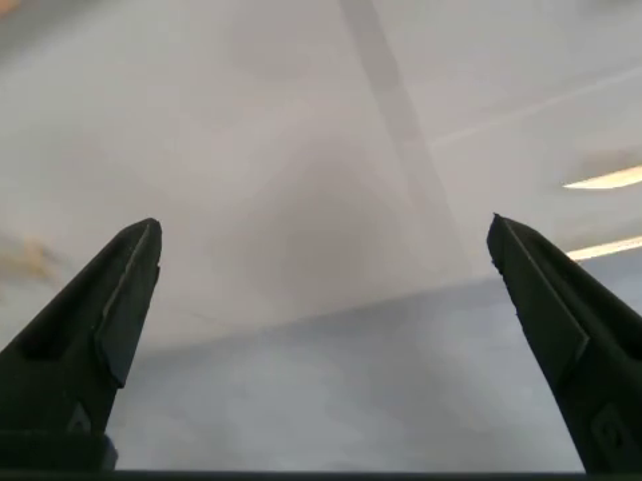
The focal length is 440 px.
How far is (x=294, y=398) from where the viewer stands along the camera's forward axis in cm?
86.7

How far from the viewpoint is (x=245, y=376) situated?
0.917 meters

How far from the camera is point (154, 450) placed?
951mm

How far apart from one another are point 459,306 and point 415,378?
15.1cm

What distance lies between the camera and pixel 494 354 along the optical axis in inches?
29.68

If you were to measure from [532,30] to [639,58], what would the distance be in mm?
87

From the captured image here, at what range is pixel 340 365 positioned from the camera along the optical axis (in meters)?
0.849

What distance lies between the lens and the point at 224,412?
91.7 centimetres

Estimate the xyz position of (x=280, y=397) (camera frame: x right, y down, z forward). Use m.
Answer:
(-0.083, 0.316, 0.877)

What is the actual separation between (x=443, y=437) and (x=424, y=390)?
79 millimetres

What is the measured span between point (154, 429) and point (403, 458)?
55.8 cm

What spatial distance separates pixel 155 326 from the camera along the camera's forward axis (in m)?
0.714

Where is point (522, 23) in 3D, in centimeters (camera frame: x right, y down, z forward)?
(11.0, -11.9, 24.6)

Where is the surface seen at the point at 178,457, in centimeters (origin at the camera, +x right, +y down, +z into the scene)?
(-30.8, 47.1, 92.7)

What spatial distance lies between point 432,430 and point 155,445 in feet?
1.991

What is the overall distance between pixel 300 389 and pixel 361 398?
0.127 meters

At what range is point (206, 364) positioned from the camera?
0.961 metres

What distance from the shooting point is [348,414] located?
81.8 centimetres
